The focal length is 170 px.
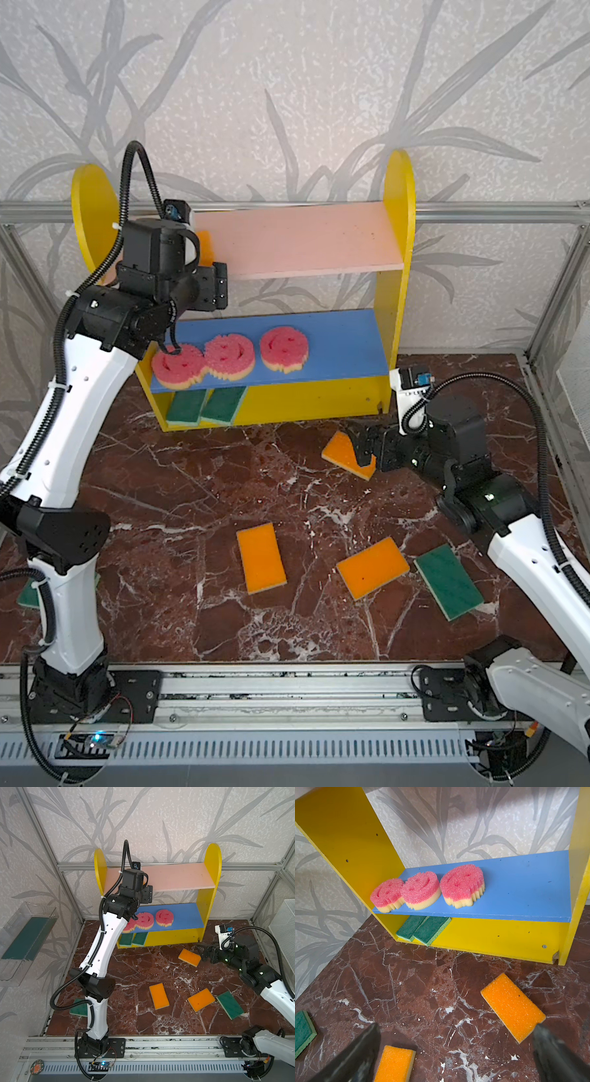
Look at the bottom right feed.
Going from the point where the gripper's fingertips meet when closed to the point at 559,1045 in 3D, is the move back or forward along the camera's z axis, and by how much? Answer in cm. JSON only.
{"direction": "back", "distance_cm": 2.4}

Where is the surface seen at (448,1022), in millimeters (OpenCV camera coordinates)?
(16, 187, 376)

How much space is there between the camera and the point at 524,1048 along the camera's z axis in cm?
29.5

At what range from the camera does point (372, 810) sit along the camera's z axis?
485mm

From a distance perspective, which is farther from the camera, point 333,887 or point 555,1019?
point 333,887

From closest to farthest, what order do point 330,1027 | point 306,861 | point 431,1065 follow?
1. point 431,1065
2. point 330,1027
3. point 306,861

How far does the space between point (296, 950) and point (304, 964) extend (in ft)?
0.187

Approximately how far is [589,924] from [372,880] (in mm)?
591

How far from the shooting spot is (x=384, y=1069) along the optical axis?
352mm

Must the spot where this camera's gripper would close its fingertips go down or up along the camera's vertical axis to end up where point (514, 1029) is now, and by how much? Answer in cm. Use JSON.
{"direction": "down", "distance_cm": 11.8}

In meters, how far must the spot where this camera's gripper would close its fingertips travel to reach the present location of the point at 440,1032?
0.316

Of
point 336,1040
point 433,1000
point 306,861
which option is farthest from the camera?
point 306,861

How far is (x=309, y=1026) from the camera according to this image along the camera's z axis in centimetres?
49.8

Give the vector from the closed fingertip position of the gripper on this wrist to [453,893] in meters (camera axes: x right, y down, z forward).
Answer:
(0.019, -0.131, 0.259)

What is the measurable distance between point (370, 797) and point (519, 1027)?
2.453ft

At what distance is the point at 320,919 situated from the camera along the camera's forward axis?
69.9 centimetres

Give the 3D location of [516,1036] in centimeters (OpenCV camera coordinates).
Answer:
(13.9, 17.7, 29.7)

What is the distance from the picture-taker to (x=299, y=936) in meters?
0.657

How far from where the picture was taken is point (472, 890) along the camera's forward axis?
0.346 meters

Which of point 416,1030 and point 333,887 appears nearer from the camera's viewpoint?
point 416,1030

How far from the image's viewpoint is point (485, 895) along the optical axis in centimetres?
36.4

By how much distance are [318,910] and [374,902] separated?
0.385m

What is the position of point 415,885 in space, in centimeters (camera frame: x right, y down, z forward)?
(-6.5, -11.6, 42.5)

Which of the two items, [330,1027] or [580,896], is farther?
[330,1027]

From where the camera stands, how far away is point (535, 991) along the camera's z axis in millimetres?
344

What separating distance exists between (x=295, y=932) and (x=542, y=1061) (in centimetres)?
81.5

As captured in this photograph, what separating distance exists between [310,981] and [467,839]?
2.546 ft
